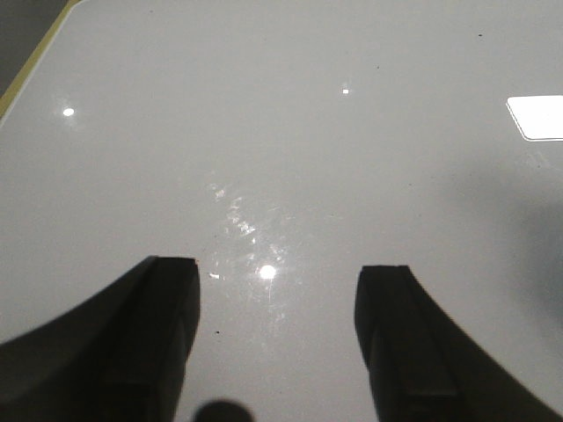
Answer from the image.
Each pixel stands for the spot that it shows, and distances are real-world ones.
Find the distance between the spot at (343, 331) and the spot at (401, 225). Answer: 11.8 cm or so.
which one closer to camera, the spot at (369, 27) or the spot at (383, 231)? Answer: I'd say the spot at (383, 231).
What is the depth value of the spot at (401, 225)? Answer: 40.2 cm.
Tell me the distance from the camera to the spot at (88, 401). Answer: It's about 7.3 cm away.
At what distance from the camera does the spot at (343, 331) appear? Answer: 33.9 cm from the camera.
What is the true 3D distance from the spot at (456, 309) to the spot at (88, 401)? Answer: It's about 32.9 cm.
